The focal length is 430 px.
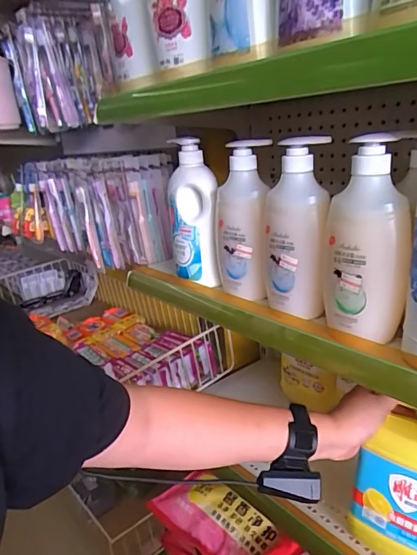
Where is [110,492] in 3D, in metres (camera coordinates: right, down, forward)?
(-0.260, 0.576, 1.112)

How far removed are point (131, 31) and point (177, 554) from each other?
0.973 metres

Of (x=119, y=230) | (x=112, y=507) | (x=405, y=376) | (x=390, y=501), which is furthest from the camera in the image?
(x=112, y=507)

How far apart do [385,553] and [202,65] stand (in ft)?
2.155

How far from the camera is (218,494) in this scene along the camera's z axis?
0.860 meters

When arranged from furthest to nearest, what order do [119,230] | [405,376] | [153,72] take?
[119,230], [153,72], [405,376]

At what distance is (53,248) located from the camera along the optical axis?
1577mm

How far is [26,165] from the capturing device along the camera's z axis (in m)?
1.227

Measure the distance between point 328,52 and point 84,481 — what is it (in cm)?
111.9

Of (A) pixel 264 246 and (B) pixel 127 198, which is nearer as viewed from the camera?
(A) pixel 264 246

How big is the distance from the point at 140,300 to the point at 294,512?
76.7cm

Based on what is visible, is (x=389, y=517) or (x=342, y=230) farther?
(x=389, y=517)

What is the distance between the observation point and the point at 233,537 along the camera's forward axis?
796mm

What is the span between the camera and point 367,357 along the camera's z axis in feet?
1.421

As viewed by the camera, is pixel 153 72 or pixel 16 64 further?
pixel 16 64

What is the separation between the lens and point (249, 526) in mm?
801

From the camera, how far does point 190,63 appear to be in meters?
0.544

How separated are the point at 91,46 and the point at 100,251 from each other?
0.461 meters

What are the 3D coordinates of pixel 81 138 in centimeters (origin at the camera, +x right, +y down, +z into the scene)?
(-34.0, -37.1, 120.8)

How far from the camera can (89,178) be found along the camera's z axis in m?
0.963

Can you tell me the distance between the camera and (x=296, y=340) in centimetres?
50.4

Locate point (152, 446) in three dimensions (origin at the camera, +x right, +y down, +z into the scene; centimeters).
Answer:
(-5.5, 16.9, 41.8)

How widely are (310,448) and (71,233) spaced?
2.929 feet
